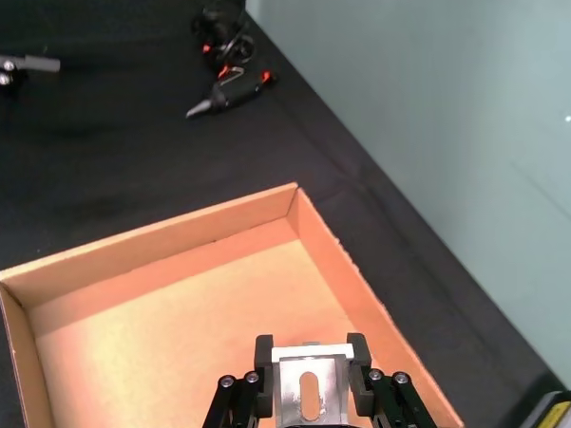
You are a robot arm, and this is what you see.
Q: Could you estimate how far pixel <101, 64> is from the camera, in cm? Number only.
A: 37.0
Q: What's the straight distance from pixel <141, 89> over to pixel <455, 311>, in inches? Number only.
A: 13.8
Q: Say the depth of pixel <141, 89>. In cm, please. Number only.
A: 36.3
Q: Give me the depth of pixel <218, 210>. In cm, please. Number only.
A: 26.3
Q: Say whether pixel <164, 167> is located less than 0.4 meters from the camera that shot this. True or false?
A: true
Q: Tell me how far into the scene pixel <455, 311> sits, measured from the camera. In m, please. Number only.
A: 0.306
